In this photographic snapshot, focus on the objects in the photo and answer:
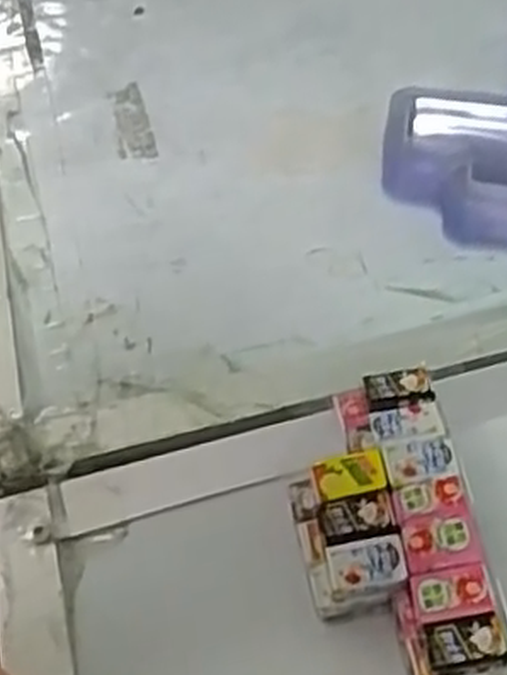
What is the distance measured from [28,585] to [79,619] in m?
0.026

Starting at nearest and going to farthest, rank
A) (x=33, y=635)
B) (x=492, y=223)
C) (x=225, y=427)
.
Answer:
1. (x=33, y=635)
2. (x=225, y=427)
3. (x=492, y=223)

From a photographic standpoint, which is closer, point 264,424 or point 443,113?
point 264,424

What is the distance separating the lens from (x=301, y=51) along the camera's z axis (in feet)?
1.902

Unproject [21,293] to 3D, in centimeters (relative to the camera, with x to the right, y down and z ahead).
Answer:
(-11.0, -2.1, 46.2)

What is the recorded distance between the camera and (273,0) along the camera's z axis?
0.601 metres

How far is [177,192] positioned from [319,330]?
117mm

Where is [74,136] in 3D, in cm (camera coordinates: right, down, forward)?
(-10.0, -11.2, 54.0)

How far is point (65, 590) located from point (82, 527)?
1.01 inches

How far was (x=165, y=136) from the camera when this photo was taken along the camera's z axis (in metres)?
0.532

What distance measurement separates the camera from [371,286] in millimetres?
448

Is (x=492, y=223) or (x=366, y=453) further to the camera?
(x=492, y=223)

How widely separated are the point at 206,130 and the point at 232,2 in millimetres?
118

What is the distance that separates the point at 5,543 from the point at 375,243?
0.217 m

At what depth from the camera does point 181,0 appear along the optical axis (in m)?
0.612

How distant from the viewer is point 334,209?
481 mm

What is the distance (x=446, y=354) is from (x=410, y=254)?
6.4cm

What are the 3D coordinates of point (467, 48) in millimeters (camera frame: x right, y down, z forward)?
(134, -181, 596)

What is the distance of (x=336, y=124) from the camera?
20.70 inches

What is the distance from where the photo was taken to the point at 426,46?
0.593 m

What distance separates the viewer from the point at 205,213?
0.491 meters

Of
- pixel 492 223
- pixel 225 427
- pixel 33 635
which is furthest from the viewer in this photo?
pixel 492 223

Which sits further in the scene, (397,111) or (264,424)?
(397,111)
